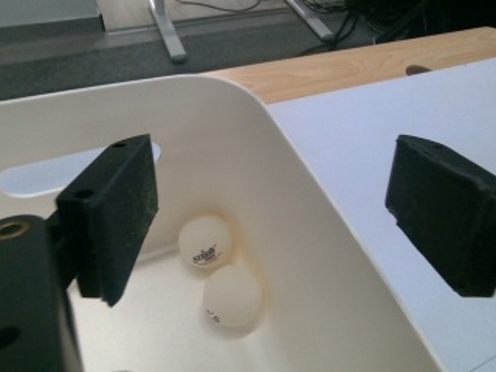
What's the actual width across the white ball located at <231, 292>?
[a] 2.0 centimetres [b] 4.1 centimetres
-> b
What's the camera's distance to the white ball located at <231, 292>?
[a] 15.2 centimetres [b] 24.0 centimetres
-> b
